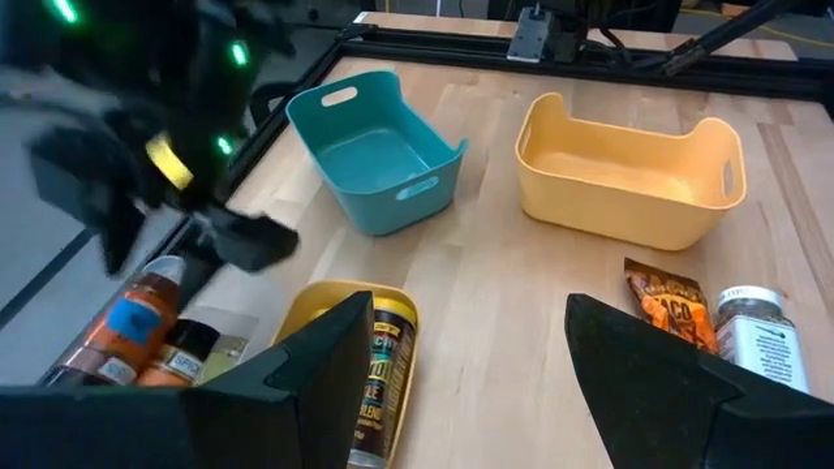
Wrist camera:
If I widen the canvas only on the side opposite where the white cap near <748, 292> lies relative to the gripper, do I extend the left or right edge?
left

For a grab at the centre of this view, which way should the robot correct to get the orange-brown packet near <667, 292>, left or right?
right

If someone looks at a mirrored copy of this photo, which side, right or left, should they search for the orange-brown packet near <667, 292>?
left

